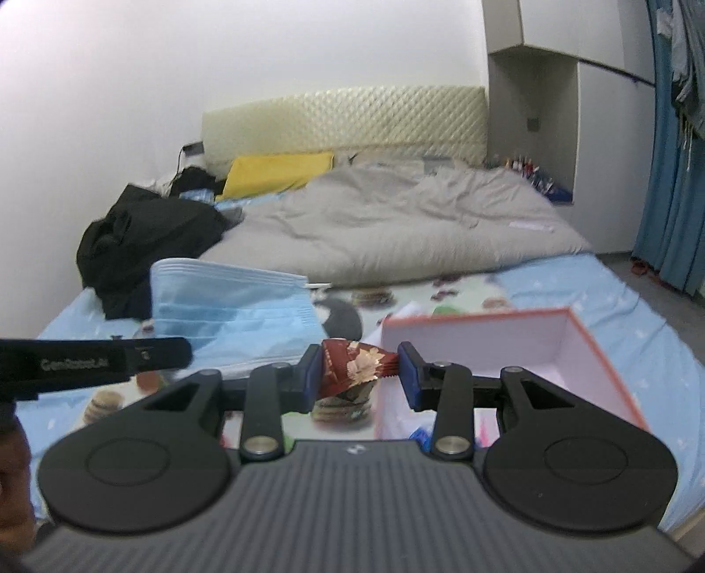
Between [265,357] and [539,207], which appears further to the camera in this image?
[539,207]

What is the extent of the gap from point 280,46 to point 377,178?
129.1 cm

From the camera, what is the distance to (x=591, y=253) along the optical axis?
2.789ft

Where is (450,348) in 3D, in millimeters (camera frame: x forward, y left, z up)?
(487, -144, -119)

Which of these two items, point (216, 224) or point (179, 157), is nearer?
point (216, 224)

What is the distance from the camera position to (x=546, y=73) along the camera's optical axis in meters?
1.54

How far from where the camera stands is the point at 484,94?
1749mm

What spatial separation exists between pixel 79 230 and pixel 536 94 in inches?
129.44

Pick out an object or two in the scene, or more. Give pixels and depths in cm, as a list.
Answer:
- mask (229,309): 21.1 cm
- grey duvet (397,229): 83.2 cm
- orange box (573,353): 42.0 cm
- small red floral packet (353,368): 13.7 cm
- yellow pillow (278,172): 177.6 cm

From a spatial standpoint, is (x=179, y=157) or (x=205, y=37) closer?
(x=205, y=37)

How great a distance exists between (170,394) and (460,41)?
7.514 ft

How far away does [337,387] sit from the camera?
135mm

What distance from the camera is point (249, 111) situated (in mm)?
1803

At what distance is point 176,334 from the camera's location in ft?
0.59

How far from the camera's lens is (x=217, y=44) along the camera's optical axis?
1.63 meters

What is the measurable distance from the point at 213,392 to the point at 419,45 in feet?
7.22

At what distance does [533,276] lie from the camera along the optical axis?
2.482 feet

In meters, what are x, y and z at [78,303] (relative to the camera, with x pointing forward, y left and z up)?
(0.786, 0.934, -0.107)
